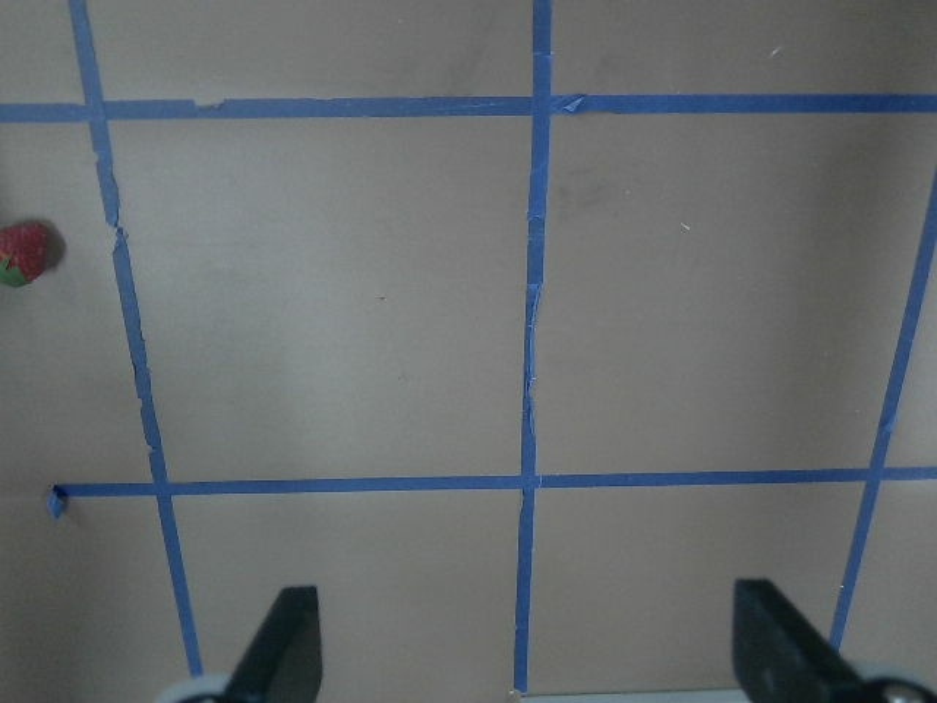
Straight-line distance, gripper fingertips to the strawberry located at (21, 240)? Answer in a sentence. The gap between the jaw tips and the strawberry located at (21, 240) is about 35.6 cm.
